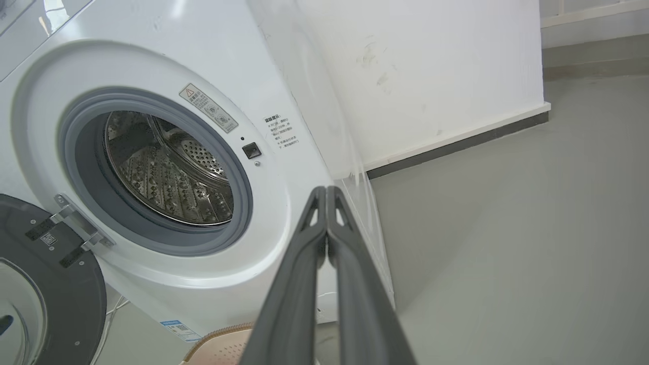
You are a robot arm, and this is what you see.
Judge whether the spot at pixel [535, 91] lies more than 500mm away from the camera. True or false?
true
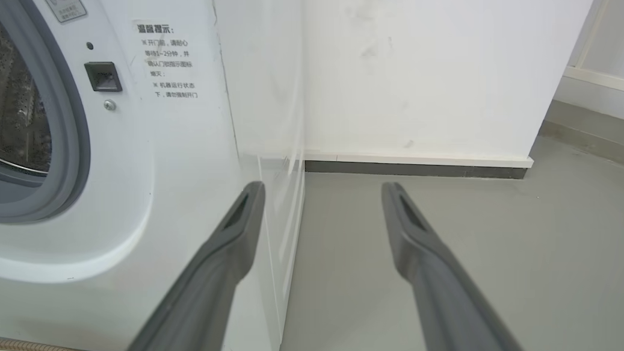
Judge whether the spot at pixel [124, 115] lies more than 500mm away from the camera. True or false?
false
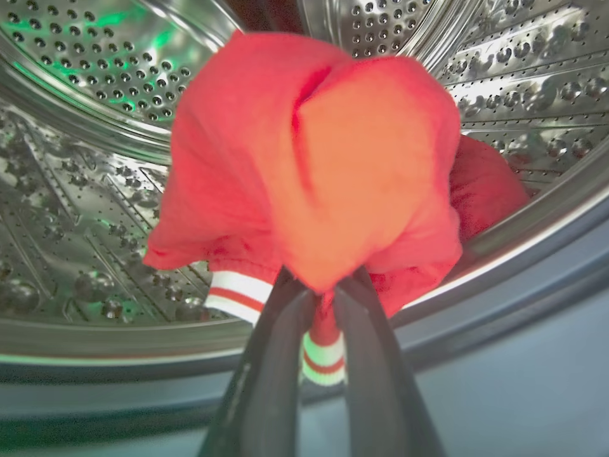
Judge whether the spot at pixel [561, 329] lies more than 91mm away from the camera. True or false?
true
